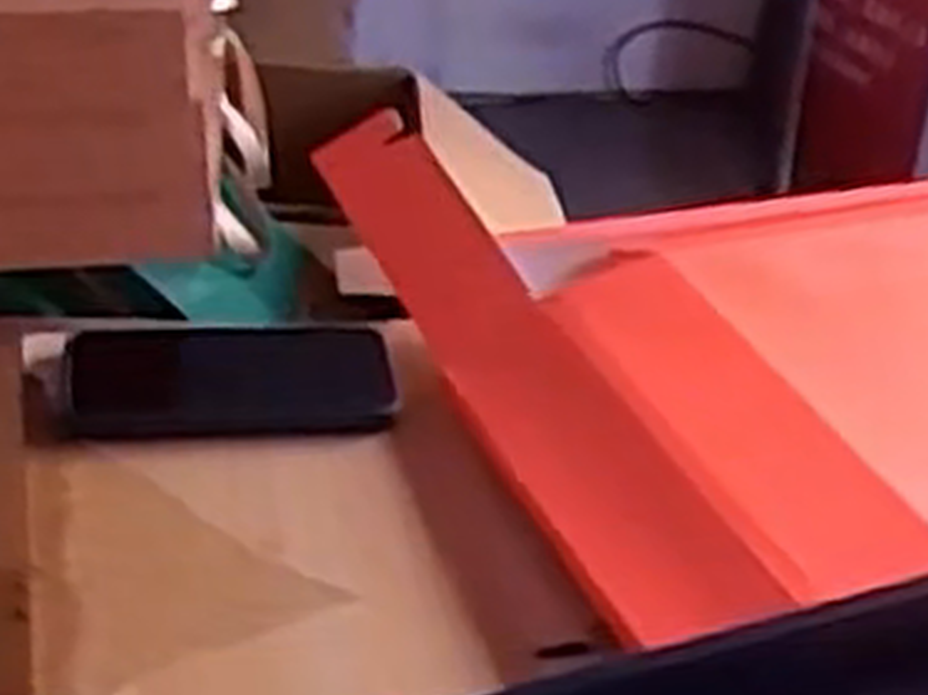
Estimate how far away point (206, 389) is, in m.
0.85
